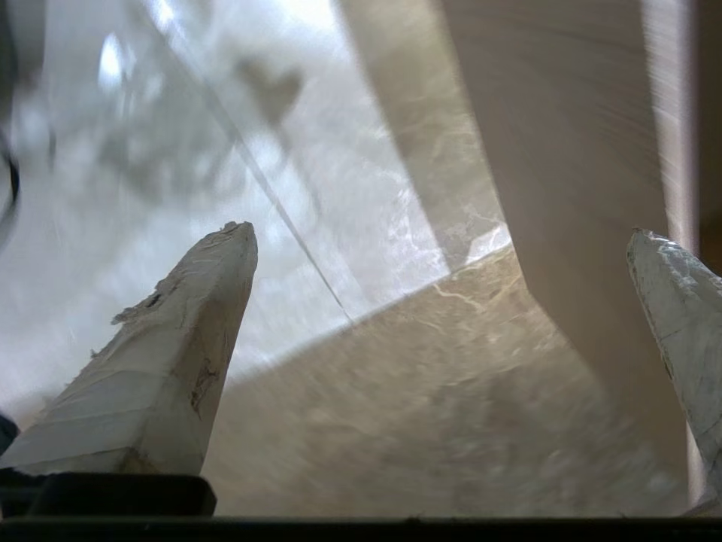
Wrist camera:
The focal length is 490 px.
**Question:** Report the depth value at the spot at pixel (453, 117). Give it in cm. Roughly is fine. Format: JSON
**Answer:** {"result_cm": 60}

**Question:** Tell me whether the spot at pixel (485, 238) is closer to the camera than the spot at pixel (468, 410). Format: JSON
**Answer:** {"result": false}

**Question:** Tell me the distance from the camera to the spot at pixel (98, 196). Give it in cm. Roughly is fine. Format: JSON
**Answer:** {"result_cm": 60}

